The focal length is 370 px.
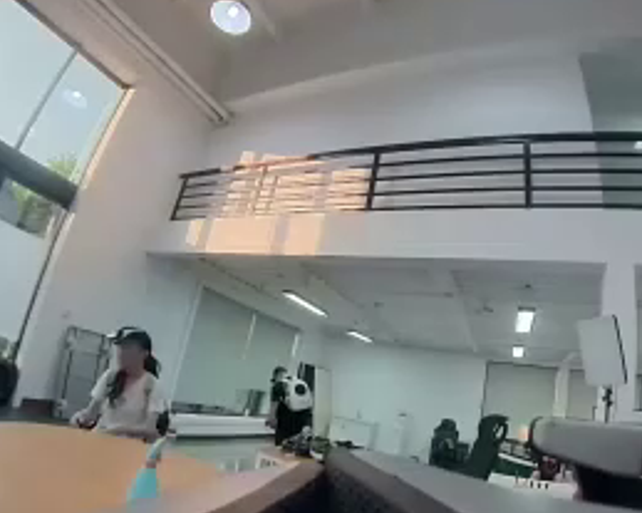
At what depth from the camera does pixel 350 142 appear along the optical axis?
401.2 centimetres

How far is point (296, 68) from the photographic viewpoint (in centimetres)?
458.3

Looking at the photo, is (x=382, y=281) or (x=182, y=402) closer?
(x=382, y=281)

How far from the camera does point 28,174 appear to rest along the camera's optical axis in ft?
11.35

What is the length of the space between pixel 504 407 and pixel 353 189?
5004 millimetres

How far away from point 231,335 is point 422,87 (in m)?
4.79

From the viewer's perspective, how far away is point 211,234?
163.09 inches

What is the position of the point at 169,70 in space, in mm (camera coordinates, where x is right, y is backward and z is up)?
(-1978, -4489, 2473)

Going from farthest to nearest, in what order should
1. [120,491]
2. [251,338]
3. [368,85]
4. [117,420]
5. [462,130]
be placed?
[251,338]
[368,85]
[462,130]
[117,420]
[120,491]

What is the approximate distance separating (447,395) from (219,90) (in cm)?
601.5

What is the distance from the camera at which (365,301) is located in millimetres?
5182

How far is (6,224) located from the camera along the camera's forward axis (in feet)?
10.89

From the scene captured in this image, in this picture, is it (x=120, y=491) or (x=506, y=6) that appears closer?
(x=120, y=491)

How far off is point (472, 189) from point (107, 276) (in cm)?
413.8

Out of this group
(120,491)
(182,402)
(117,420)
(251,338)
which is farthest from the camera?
(251,338)

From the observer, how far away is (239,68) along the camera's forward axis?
203.41 inches

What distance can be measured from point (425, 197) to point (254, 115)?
289.9 cm

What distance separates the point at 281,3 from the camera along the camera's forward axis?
14.797 ft

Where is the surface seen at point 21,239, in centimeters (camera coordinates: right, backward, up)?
(-329.9, -347.6, 22.2)

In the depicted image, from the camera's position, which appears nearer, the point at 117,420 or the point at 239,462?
the point at 117,420

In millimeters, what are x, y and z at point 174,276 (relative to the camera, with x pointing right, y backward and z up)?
(-2066, -5077, -271)

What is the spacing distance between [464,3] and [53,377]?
6.33 metres

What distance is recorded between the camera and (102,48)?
12.702 feet
